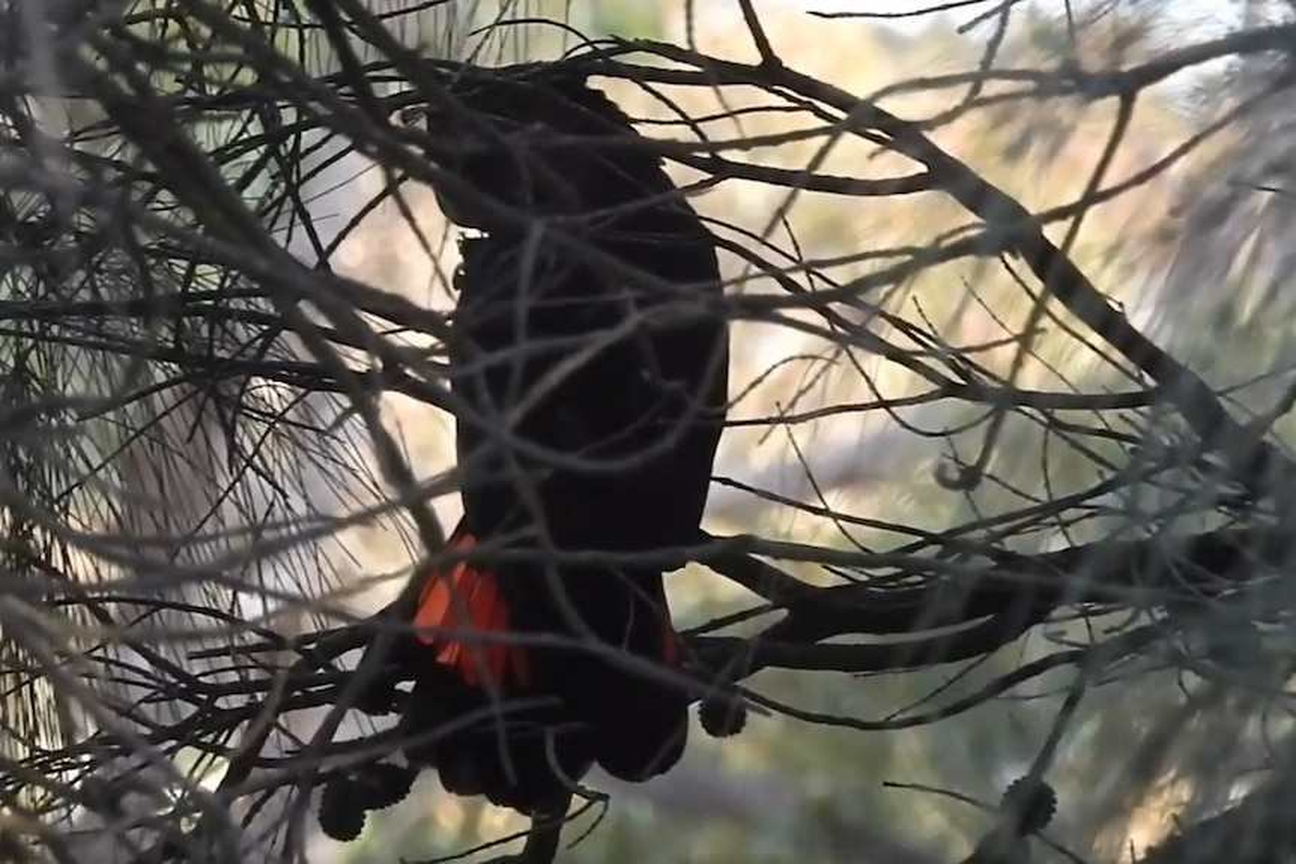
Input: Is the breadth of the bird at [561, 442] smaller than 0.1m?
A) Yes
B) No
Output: B
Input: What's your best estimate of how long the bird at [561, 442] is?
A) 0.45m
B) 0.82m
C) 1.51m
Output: A
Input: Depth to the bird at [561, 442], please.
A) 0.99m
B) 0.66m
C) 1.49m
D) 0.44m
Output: C
